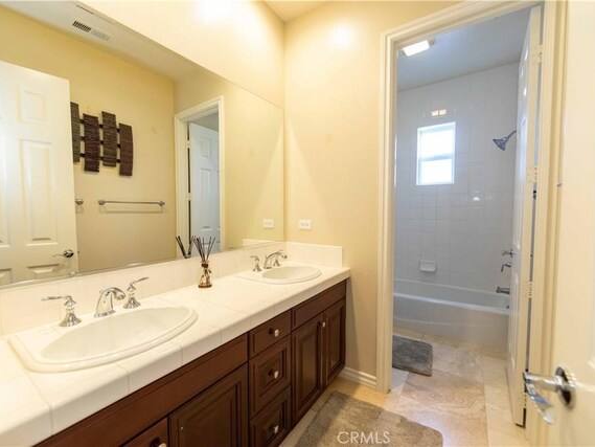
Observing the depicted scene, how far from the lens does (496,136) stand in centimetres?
308

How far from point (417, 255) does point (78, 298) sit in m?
3.51

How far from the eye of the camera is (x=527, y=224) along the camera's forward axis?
1.56 m

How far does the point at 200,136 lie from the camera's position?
164 cm

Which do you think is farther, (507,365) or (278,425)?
(507,365)

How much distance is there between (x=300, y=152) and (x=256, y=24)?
0.96 m

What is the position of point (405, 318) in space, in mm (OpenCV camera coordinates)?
(1130, 1008, 2944)

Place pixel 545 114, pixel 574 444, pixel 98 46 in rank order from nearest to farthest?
pixel 574 444 → pixel 98 46 → pixel 545 114

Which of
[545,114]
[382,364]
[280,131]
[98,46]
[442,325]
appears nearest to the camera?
[98,46]

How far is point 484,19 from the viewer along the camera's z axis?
1.58 metres

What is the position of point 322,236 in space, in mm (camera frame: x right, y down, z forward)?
(190, 99, 2147)

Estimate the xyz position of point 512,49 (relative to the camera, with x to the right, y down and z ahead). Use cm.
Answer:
(203, -164, 269)

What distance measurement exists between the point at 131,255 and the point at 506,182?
357cm

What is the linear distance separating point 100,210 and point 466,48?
3291 millimetres

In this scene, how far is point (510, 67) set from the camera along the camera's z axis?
9.70ft

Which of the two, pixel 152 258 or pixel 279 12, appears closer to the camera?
pixel 152 258

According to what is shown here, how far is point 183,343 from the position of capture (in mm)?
864

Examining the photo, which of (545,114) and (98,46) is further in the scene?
(545,114)

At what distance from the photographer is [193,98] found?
1564 mm

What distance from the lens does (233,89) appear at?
185cm

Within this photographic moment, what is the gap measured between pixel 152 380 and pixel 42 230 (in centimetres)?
75

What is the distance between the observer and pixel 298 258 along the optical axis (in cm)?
226

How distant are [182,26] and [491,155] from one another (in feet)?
10.6
